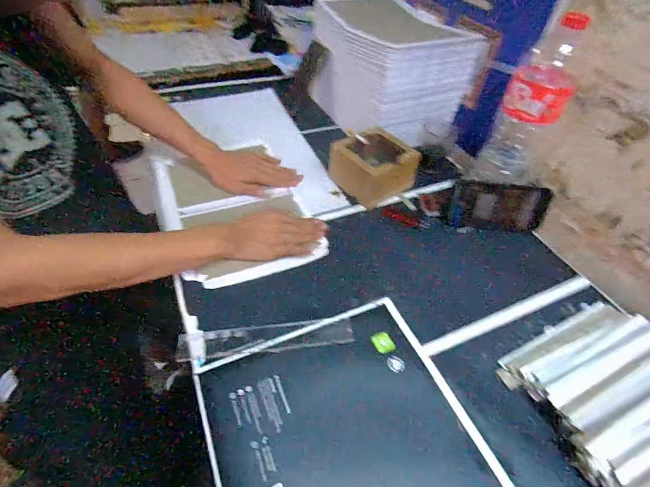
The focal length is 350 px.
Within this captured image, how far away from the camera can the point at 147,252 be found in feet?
1.585

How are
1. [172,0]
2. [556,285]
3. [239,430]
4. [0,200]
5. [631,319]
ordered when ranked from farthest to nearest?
[172,0]
[556,285]
[631,319]
[0,200]
[239,430]

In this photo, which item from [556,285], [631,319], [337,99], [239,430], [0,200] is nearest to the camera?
[239,430]

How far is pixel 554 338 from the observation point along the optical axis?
1.576ft

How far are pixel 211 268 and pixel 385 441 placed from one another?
0.331 m

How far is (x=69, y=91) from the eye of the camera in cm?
52.5

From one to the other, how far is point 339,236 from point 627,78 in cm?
48.4

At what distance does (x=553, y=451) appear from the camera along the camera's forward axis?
0.380m

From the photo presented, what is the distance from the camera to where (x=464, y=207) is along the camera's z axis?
0.638 metres

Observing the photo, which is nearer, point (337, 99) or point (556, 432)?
point (556, 432)

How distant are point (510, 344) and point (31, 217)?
68.5 cm

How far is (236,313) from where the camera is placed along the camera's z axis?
491 mm

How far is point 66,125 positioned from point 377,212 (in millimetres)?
518

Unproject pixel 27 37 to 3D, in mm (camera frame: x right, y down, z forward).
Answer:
(-388, -268, 455)

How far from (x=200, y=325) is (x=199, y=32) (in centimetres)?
106.4

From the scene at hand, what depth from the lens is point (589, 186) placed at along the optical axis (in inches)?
23.27

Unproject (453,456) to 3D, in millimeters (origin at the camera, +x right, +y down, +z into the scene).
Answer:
(144, 238, 389)

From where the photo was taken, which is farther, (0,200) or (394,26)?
(394,26)

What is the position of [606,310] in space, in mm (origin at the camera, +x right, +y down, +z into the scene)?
(423, 101, 526)

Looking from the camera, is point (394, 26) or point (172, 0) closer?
point (394, 26)

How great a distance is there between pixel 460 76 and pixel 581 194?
325mm

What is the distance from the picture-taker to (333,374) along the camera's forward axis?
44.1cm

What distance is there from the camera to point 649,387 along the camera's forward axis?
1.332 feet
